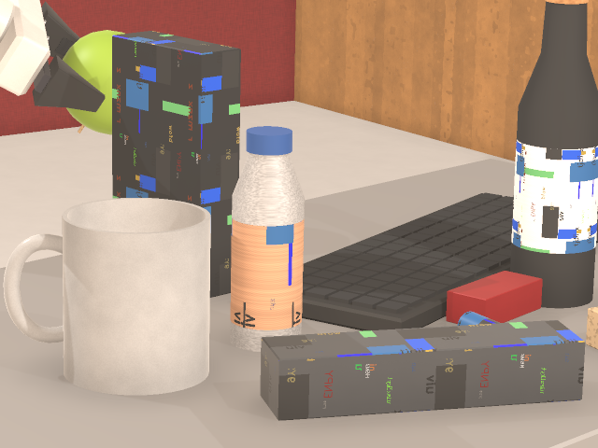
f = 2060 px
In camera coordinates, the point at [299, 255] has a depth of one hundred thirty-four centimetres.
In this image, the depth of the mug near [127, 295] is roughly one hundred twenty-four centimetres.
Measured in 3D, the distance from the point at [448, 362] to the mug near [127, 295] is twenty centimetres.
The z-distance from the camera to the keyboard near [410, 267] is one hundred forty-nine centimetres.
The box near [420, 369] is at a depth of one hundred twenty-three centimetres.
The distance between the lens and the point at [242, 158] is four hundred eighty-eight centimetres.
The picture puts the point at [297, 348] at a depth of one hundred twenty-three centimetres.
